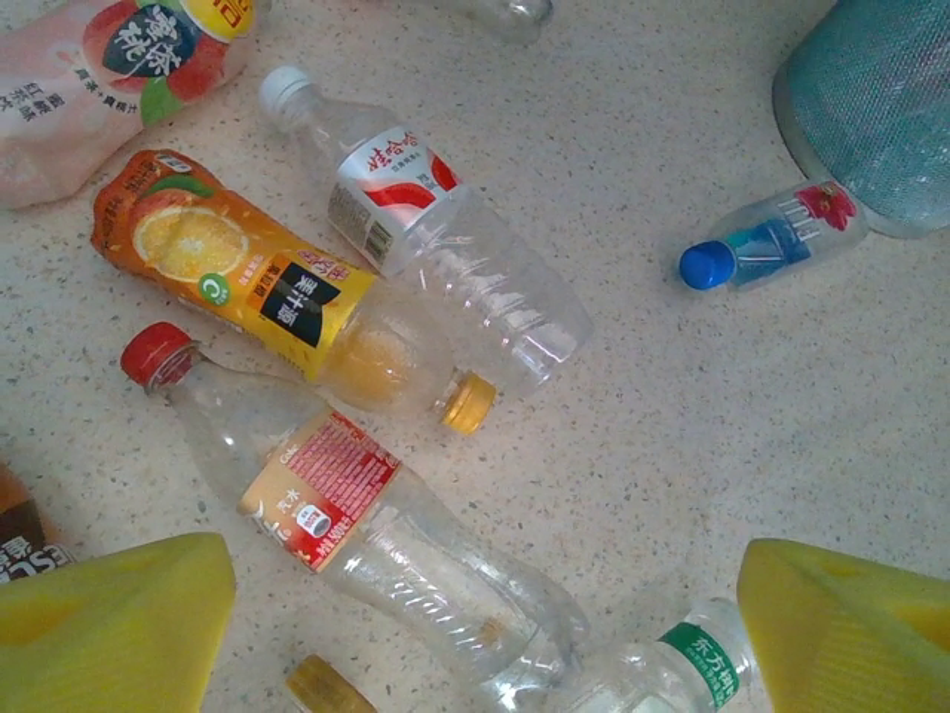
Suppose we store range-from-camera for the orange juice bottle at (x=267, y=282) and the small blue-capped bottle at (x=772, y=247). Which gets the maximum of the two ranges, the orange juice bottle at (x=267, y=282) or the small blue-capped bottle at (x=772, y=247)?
the small blue-capped bottle
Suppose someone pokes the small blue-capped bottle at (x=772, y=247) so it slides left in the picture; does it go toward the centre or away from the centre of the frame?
toward the centre
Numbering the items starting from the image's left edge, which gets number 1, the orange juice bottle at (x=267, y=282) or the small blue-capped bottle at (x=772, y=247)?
the orange juice bottle
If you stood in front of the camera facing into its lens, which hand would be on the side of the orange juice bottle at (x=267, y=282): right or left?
right
